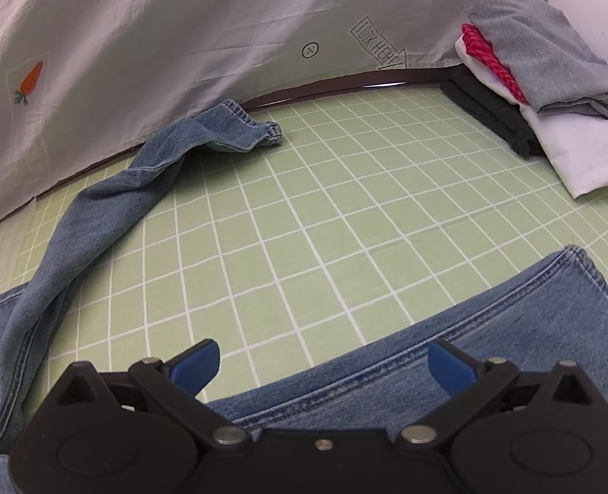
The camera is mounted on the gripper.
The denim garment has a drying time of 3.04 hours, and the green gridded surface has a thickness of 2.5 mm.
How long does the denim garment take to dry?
The denim garment takes 3.04 hours to dry.
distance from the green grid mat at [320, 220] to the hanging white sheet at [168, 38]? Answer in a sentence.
It comes to 327 mm.
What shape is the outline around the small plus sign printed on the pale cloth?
A circle
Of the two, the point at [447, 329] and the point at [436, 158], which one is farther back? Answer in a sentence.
The farther one is the point at [436, 158].
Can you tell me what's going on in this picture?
A black gripper with blue pads is over a pair of blue jeans spread on a green gridded surface, with a pale printed cloth behind and a pile of clothes at the upper right.
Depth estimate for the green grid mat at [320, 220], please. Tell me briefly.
Estimated at 292 mm.
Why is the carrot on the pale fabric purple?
It isn't purple; it's orange.
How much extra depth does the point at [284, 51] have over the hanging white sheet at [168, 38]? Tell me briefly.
Something like 53 mm.
